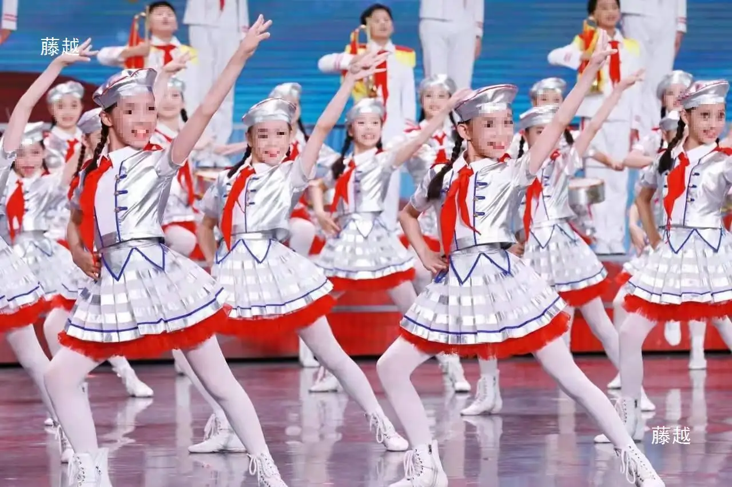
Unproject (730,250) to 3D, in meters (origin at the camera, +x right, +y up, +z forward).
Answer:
(1.43, -0.03, 10.77)

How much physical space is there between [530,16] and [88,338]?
37.1ft

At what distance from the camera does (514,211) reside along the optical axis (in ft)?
30.6

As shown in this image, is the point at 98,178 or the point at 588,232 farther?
the point at 588,232

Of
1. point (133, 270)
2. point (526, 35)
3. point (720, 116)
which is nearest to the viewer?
point (133, 270)

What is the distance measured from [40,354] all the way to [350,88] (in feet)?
6.22

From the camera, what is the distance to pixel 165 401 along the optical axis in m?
14.3

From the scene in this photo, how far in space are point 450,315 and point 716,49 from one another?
10.8 m

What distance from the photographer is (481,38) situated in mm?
19406

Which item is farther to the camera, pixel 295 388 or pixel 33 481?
pixel 295 388

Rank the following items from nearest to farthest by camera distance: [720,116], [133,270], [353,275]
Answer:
[133,270]
[720,116]
[353,275]

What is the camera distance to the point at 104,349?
28.1 ft

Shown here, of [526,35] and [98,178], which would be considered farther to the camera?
[526,35]

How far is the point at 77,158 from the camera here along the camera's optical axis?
44.0ft

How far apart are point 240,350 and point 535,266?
201 inches

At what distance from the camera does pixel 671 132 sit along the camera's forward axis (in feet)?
44.4

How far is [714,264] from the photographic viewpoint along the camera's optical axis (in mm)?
10625

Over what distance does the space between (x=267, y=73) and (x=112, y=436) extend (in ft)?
24.9

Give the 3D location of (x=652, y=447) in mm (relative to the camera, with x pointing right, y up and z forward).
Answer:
(1121, -799, 10734)

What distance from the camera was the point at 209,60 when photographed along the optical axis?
19000 mm

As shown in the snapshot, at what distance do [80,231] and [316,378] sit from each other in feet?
22.9

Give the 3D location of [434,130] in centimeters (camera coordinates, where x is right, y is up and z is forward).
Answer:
(30, 50, 1217)

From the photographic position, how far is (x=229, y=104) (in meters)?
18.9
